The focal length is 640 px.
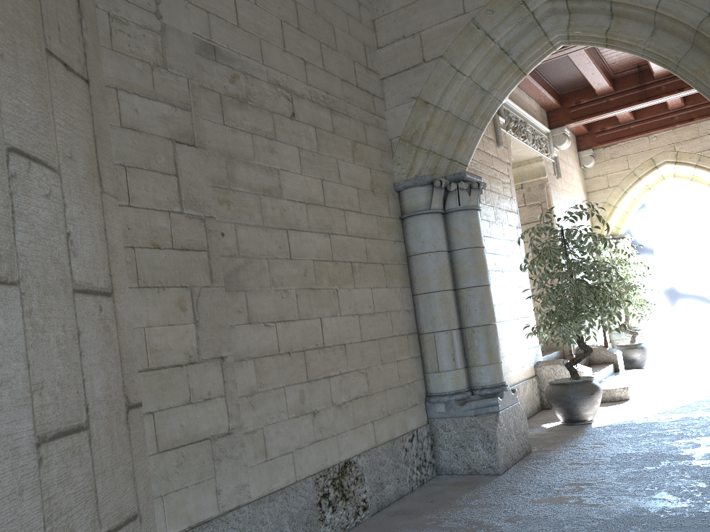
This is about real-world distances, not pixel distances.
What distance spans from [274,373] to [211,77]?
1229 mm

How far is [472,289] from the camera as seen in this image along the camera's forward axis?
377 centimetres

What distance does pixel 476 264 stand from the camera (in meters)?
3.79

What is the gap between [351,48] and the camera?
3.70 meters

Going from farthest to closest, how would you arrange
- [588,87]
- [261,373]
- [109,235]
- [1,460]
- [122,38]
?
1. [588,87]
2. [261,373]
3. [122,38]
4. [109,235]
5. [1,460]

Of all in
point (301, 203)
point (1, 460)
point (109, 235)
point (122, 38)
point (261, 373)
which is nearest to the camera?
point (1, 460)

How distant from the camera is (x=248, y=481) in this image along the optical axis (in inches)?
93.9

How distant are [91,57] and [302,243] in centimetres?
120

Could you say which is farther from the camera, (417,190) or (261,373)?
(417,190)

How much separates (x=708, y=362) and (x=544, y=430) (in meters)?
3.84

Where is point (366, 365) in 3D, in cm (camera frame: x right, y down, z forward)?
(6, 51, 325)

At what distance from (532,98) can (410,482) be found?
5066mm

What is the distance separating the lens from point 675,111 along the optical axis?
27.0ft

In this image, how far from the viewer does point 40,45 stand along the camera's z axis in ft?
5.77

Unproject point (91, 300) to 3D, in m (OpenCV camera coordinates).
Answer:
(-0.74, 0.10, 1.81)

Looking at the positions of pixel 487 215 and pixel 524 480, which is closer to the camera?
pixel 524 480

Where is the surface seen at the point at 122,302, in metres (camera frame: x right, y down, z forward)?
(-0.73, 0.12, 2.02)

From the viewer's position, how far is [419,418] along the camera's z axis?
363 cm

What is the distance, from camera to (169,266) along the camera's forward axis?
7.39 ft

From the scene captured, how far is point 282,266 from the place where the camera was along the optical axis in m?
2.80

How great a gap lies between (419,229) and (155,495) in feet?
7.31

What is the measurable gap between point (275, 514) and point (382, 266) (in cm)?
155
